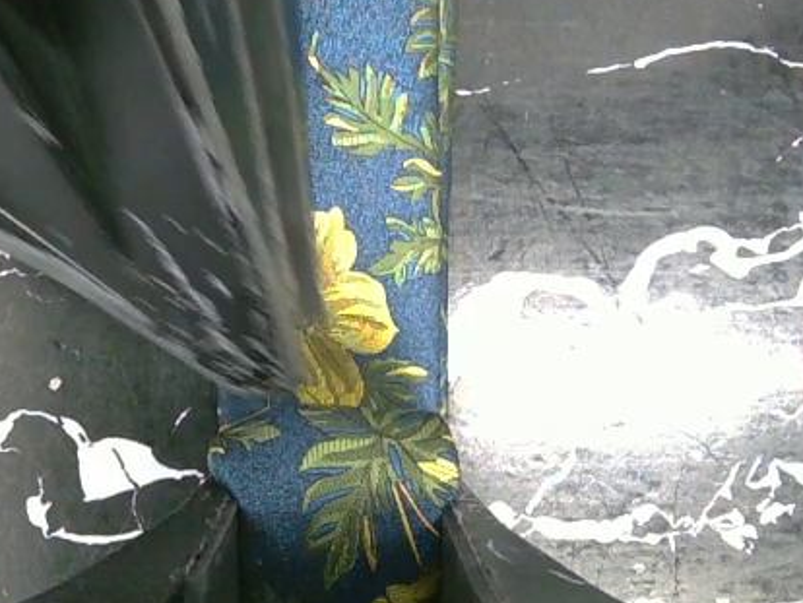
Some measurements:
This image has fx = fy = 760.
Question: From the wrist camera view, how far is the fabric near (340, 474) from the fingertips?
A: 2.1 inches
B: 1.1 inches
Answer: B

